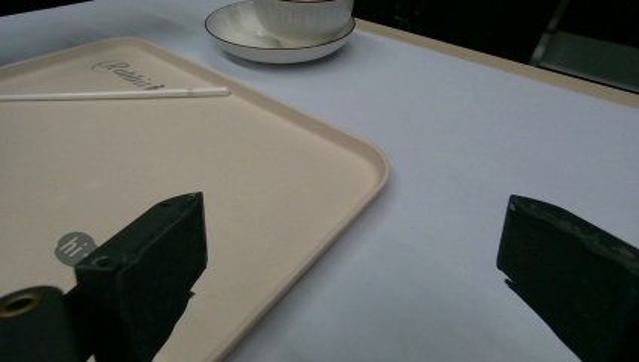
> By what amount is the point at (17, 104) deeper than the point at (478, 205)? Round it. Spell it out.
Eight centimetres.
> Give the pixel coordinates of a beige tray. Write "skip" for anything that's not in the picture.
(302, 189)
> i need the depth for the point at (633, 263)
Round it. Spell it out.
Six centimetres.
